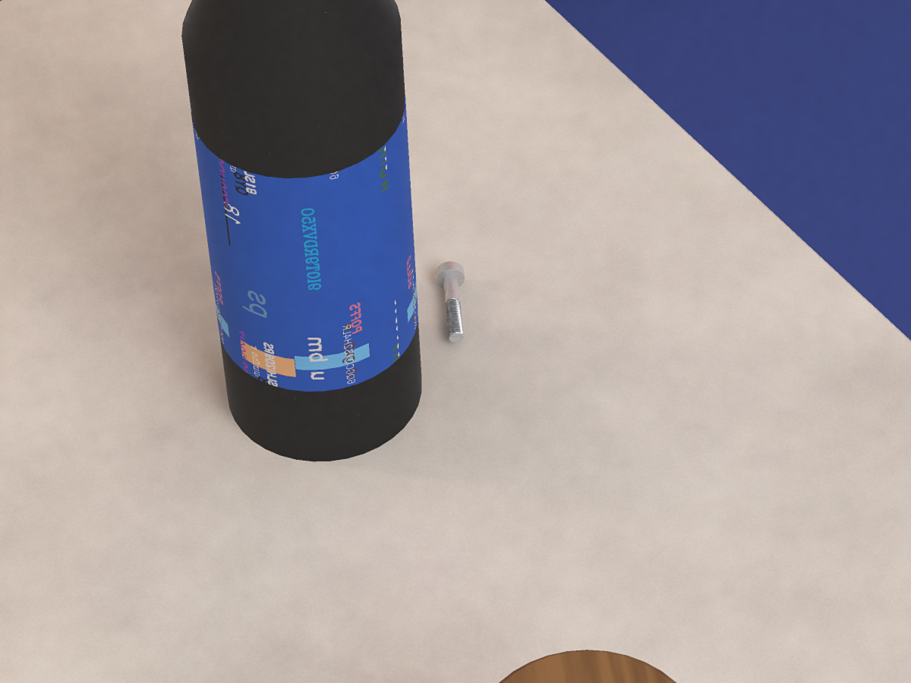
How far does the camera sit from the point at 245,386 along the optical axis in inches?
46.08

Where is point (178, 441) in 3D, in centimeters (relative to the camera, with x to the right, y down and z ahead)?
(-10.6, 3.8, 119.4)

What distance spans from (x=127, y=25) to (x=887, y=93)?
127.7 centimetres

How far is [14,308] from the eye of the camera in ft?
4.09

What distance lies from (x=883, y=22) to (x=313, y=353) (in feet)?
5.04

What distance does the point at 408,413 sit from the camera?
1.19m

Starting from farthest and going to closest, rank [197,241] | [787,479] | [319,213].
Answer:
[197,241]
[787,479]
[319,213]

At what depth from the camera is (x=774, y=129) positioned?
8.239 ft

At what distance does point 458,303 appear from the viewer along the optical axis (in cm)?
122.9

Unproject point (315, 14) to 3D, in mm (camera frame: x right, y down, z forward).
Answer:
(-47, -109, 1039)

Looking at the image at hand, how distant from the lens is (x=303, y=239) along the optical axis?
1097 mm

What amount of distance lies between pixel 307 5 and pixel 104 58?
0.33 m

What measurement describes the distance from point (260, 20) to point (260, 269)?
0.11 m

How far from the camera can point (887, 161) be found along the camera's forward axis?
2.48 metres

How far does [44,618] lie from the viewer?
113.7 cm

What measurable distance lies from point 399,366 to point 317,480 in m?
0.05

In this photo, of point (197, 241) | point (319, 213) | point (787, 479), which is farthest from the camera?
point (197, 241)

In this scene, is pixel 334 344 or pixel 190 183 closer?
pixel 334 344

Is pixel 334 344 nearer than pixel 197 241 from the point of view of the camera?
Yes

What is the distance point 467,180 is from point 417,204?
25mm

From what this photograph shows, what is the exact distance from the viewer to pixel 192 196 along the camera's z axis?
1.29 m

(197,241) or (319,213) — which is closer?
(319,213)

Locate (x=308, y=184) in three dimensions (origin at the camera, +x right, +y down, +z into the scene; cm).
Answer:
(-5.1, -5.4, 107.8)
